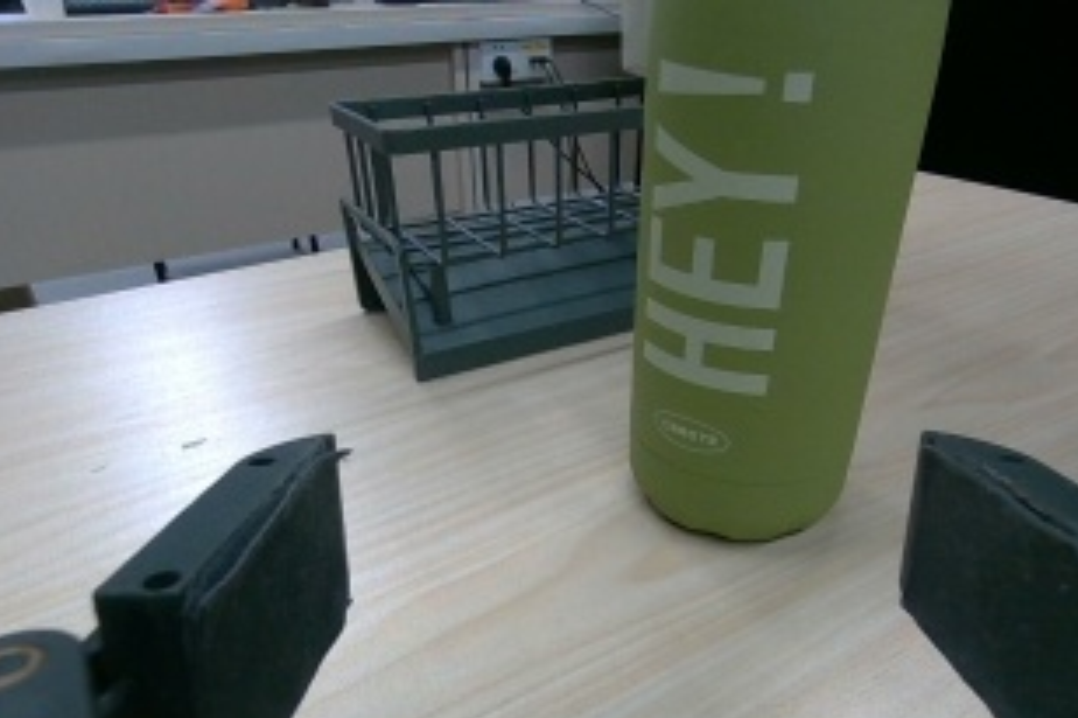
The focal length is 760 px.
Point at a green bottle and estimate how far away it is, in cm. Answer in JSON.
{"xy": [792, 78], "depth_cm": 16.3}
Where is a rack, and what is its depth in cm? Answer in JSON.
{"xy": [491, 260], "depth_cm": 38.9}
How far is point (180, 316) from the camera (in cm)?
40.4
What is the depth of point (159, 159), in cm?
139.4
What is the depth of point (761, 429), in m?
0.209
